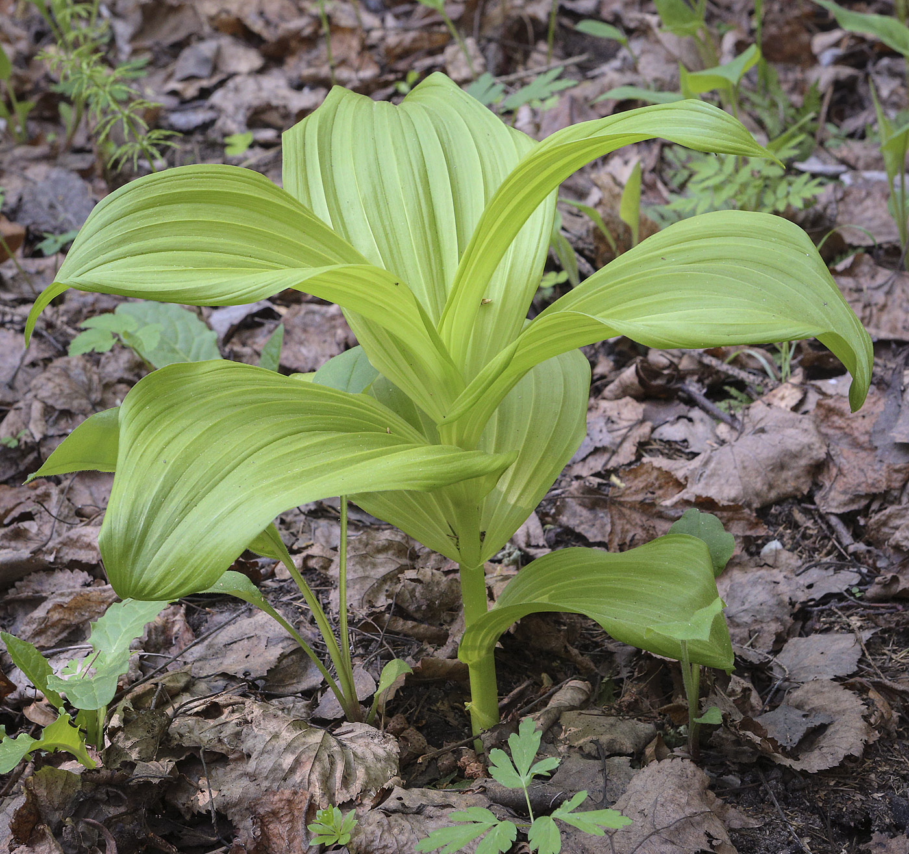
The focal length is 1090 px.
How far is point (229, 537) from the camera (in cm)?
33.7
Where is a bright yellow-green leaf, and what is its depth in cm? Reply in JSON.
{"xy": [241, 452], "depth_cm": 36.5}
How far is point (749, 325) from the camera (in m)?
0.350
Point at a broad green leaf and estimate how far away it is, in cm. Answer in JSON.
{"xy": [247, 263], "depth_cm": 37.5}
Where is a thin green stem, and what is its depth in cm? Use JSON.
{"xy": [343, 590], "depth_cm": 46.7}
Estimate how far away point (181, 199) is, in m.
0.374
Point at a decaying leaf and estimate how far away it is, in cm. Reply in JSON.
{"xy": [277, 756], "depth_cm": 44.3}
